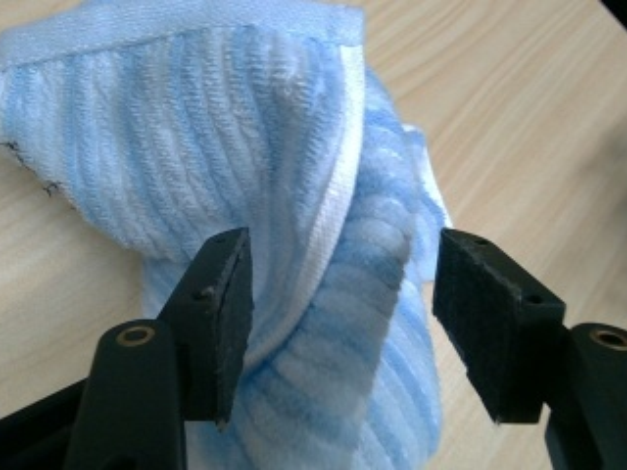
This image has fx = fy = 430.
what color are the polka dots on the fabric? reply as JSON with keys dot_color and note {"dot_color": null, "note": "no polka dots, the fabric has light and darker blue stripes"}
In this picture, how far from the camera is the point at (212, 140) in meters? 0.117
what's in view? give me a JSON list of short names ["blue striped towel", "black gripper fingers", "light wood-grain surface"]
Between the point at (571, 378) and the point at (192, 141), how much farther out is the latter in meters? 0.052
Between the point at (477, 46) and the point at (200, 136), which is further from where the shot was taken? point at (477, 46)
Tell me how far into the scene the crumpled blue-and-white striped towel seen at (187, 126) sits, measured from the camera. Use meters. 0.116
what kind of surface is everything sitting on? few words light wood-grain surface
